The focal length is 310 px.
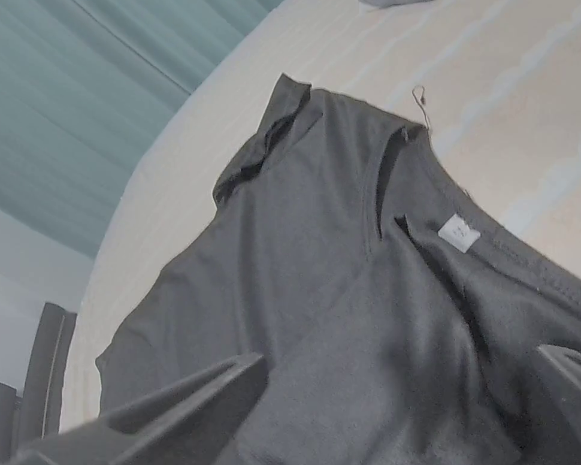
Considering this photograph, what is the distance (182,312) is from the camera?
33.9 centimetres

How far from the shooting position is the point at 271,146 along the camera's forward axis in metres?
0.329

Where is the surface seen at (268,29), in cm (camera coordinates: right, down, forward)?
(-10.0, -60.5, 85.5)

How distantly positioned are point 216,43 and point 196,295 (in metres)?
1.517

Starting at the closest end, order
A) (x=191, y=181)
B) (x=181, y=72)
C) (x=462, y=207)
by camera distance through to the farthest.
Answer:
(x=462, y=207) < (x=191, y=181) < (x=181, y=72)

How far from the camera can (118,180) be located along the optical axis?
6.512 feet

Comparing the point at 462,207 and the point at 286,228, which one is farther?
the point at 286,228

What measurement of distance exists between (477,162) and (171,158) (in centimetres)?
83.0

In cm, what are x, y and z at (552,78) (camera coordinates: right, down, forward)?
(14.7, -9.0, 12.3)

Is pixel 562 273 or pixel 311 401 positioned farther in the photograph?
pixel 311 401

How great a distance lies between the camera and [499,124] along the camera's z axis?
0.469ft

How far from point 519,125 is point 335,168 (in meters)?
0.133

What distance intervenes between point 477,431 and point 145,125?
6.511 feet

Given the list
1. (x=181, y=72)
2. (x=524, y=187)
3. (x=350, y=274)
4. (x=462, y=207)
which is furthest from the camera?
(x=181, y=72)

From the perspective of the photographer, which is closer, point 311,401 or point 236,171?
point 311,401

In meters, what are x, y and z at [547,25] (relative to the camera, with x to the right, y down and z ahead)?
(0.168, -0.146, 0.135)

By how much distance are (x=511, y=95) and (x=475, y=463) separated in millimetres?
193

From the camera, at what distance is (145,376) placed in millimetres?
355

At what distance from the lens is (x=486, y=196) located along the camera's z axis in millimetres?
136

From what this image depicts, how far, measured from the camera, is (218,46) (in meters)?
1.449

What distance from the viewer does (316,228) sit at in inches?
8.78

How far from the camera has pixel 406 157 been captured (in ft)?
0.601

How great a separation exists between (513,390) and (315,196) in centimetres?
18.5
